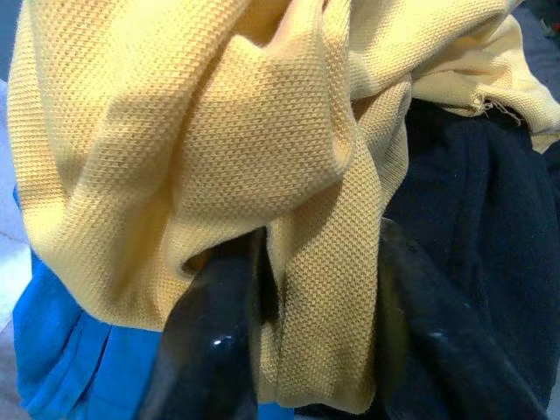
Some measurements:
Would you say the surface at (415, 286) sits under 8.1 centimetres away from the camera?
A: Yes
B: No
A

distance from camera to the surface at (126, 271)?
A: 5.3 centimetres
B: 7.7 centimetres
B

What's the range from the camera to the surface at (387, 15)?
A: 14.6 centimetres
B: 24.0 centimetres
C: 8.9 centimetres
C

